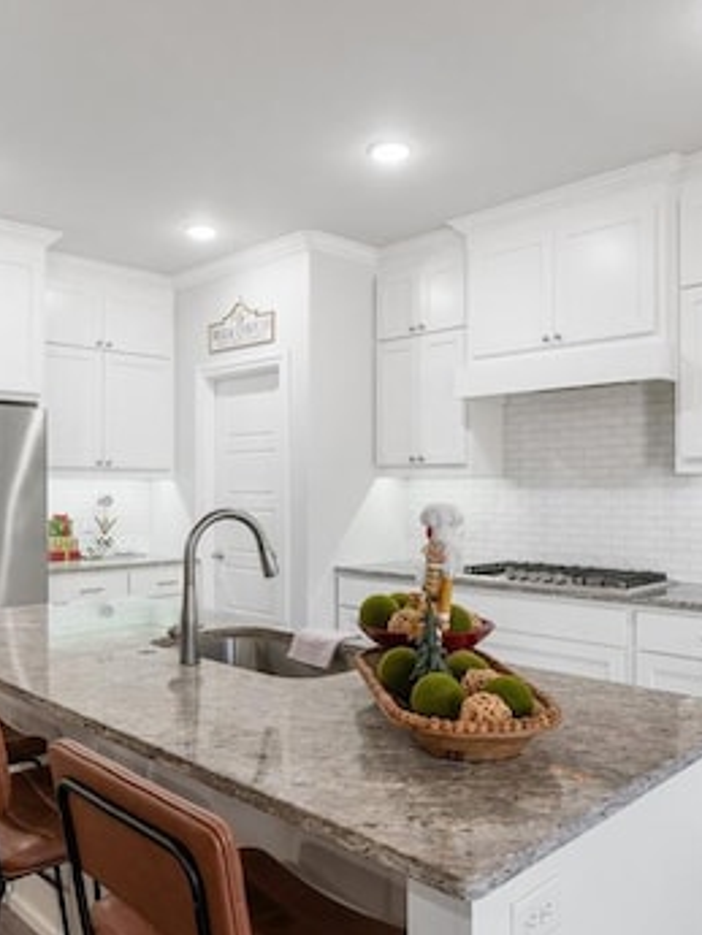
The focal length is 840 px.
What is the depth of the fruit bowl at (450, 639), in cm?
161.2
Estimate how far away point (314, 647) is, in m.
2.175
